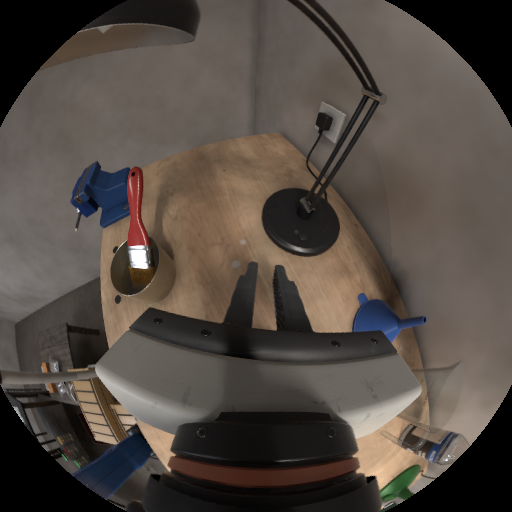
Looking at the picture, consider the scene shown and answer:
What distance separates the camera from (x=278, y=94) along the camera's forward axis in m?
0.403

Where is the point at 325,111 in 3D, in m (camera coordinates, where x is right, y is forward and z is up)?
(0.165, 0.285, 0.344)

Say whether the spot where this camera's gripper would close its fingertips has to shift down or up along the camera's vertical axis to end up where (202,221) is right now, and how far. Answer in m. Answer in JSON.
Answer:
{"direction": "up", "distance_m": 0.091}

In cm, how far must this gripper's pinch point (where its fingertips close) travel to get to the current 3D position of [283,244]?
11.6

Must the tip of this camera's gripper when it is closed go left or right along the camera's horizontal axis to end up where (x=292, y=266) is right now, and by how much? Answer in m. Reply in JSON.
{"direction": "right", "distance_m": 0.055}

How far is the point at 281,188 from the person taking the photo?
38.8cm

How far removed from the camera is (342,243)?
33.3 centimetres

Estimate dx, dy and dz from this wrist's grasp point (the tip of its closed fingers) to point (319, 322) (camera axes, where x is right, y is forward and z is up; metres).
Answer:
(0.097, 0.060, -0.094)

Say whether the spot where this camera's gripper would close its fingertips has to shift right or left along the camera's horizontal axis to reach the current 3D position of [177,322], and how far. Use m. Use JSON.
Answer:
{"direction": "left", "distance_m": 0.047}

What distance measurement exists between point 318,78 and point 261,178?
320mm

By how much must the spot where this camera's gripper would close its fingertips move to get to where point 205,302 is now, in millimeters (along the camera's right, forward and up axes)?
(-97, 68, -58)

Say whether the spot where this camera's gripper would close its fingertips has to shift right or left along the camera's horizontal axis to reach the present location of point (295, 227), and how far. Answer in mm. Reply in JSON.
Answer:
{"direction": "right", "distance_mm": 63}

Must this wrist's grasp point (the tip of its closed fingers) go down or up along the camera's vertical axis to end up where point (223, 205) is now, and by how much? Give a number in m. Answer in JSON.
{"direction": "up", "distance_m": 0.130}

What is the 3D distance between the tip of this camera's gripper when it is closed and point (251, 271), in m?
0.040

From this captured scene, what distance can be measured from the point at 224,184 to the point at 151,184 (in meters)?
0.216

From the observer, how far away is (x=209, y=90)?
17.56 inches

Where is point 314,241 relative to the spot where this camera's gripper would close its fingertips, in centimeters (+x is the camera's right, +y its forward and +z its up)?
(9.8, 10.3, 4.7)

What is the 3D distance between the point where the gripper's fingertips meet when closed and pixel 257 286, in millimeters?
90

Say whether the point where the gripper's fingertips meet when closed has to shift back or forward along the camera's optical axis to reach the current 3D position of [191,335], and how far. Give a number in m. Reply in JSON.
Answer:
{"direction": "back", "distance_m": 0.143}

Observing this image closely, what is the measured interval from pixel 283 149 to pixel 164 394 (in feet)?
1.911
